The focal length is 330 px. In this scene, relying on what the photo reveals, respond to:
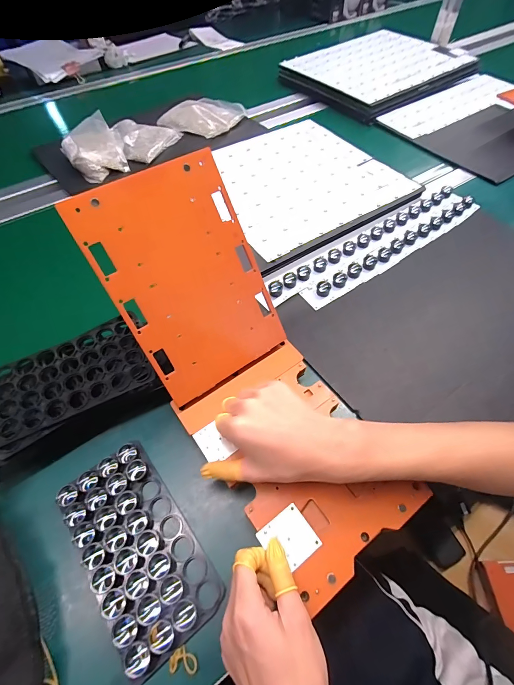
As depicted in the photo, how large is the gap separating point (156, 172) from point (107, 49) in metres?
1.10

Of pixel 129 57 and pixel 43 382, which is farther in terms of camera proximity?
pixel 129 57

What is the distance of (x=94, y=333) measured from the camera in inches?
16.27

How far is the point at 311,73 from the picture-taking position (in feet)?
2.94

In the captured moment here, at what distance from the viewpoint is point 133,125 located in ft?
2.55

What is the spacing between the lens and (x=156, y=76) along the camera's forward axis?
1097 mm

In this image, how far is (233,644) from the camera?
0.837ft

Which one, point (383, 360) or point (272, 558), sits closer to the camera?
point (272, 558)

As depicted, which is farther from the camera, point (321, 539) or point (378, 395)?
point (378, 395)

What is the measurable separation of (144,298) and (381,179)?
0.57m

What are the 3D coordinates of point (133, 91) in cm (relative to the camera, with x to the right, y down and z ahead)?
(-41.5, -84.2, 109.0)

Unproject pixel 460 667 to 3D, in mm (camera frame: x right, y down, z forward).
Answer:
(231, 370, 370)

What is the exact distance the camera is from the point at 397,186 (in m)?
0.65

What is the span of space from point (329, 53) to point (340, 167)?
1.930 ft

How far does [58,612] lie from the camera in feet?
1.02

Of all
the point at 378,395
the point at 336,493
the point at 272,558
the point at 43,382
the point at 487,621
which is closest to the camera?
the point at 272,558

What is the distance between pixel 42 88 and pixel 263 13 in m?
1.87

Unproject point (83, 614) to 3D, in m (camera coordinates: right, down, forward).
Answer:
(-0.166, 0.261, 0.312)

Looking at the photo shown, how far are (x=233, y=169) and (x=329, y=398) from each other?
557mm

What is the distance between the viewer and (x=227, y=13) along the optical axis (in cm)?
199.6

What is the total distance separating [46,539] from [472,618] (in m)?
0.72

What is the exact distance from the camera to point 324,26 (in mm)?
1286

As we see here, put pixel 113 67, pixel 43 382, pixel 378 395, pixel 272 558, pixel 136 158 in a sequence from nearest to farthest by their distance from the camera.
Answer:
pixel 272 558, pixel 43 382, pixel 378 395, pixel 136 158, pixel 113 67
